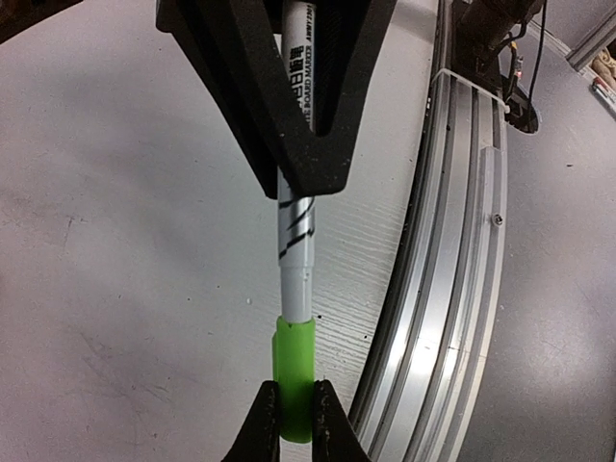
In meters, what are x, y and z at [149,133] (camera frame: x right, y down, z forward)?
(-0.125, -0.076, 0.247)

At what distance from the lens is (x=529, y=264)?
0.836 feet

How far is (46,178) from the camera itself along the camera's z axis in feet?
0.718

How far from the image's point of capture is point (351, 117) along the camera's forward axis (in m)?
0.082

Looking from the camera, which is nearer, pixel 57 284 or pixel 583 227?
pixel 57 284

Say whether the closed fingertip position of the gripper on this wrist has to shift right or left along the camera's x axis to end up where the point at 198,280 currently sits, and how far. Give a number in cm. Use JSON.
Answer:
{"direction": "left", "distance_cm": 7.1}

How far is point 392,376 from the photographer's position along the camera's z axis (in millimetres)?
209

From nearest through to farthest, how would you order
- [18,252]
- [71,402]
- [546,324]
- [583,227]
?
[71,402], [18,252], [546,324], [583,227]

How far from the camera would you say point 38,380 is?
170 mm

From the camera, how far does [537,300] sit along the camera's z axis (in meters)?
0.244

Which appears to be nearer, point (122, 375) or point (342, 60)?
point (342, 60)

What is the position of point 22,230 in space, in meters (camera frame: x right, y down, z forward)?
(-0.227, 0.005, 0.202)

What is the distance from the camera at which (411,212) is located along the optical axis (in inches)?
10.34

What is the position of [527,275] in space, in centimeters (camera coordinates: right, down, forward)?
(21.1, 4.7, 25.0)

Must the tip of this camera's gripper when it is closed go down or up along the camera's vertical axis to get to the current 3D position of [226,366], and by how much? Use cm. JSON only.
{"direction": "down", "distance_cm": 4.3}

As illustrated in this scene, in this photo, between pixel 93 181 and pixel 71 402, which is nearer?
pixel 71 402

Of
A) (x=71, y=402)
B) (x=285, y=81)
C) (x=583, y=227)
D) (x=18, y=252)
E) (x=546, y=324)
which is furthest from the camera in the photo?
(x=583, y=227)

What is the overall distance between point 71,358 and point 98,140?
17.7 centimetres

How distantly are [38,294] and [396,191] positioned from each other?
0.303 metres

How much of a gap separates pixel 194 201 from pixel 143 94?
0.396 feet

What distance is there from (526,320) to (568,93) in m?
0.409

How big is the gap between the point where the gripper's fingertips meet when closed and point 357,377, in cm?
14.1

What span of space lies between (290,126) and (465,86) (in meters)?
0.340

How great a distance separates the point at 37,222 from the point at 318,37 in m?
0.254

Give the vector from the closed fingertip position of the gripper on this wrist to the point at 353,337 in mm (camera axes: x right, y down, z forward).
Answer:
(38, 29, 130)

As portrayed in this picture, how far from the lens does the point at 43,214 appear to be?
21.0 cm

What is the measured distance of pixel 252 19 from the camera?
0.211 feet
